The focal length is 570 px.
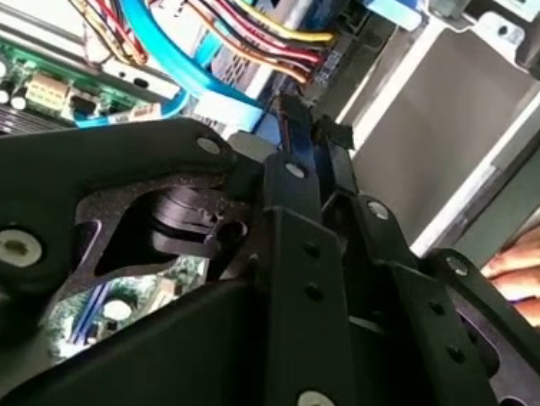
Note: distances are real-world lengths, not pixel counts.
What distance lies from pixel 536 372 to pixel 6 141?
0.313ft

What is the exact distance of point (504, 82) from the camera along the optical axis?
211 mm

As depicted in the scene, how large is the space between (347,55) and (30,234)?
127 millimetres

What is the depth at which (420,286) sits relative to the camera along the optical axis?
3.90 inches

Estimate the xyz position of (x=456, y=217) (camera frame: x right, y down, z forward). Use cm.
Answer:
(6.7, 0.5, 20.5)

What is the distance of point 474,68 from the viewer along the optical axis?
24.2cm

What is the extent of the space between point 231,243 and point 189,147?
22 millimetres

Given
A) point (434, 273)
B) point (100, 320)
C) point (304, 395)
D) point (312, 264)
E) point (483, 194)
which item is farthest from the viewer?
point (100, 320)

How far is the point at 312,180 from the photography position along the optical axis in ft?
0.412

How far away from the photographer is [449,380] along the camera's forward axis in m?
0.080

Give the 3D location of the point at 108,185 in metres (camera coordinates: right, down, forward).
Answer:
(-0.025, -0.003, 0.088)

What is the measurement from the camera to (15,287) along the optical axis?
0.065m

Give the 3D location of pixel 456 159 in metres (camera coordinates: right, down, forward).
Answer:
(0.076, -0.018, 0.229)

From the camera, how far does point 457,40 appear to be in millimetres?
263

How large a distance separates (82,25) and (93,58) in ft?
0.061

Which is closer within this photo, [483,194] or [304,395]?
[304,395]

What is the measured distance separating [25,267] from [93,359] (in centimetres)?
1.4

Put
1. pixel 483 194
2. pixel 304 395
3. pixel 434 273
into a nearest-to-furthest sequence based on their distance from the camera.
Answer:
1. pixel 304 395
2. pixel 434 273
3. pixel 483 194

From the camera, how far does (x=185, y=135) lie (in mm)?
109

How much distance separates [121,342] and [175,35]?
268 millimetres

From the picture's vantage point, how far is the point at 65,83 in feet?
1.029

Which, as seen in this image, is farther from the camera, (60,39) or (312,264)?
(60,39)

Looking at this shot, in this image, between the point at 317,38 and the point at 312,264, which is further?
the point at 317,38
